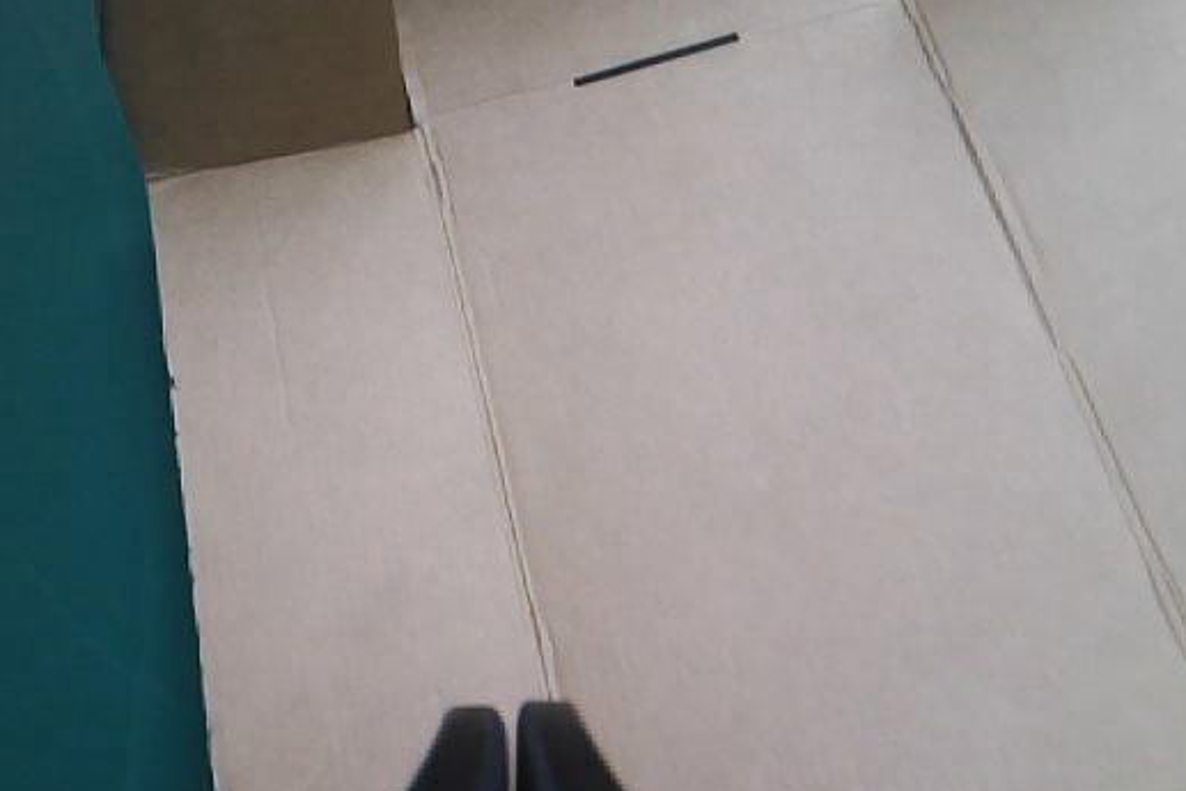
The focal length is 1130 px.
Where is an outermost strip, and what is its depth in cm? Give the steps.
Location: (331, 455)
Edge pixels: (193, 569), (509, 534)
Apparent size = √((509 − 193)² + (569 − 534)²) = 318 px
True size ≈ 9.8 cm
Distance = focal length × true size ÷ apparent size = 1130 × 9.8 ÷ 318 = 34.8 cm
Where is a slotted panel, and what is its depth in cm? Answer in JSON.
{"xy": [765, 455], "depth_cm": 33.8}
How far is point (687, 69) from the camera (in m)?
0.38
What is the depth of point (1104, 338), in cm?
33.6
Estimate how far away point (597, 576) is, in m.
0.33
